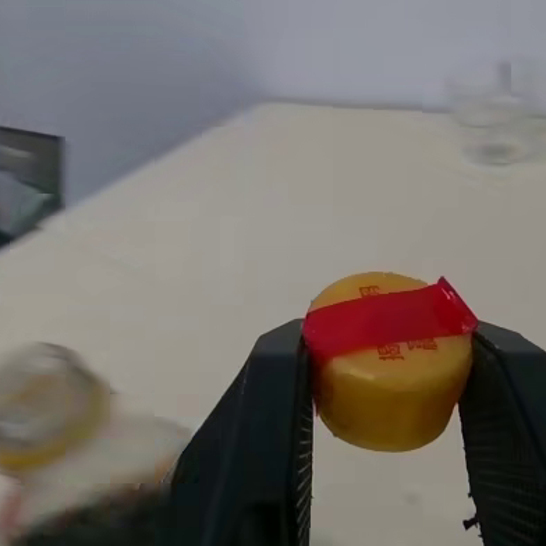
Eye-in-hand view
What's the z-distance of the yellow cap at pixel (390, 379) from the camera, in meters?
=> Around 0.079 m
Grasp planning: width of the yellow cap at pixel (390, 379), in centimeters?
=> Around 2.4 cm
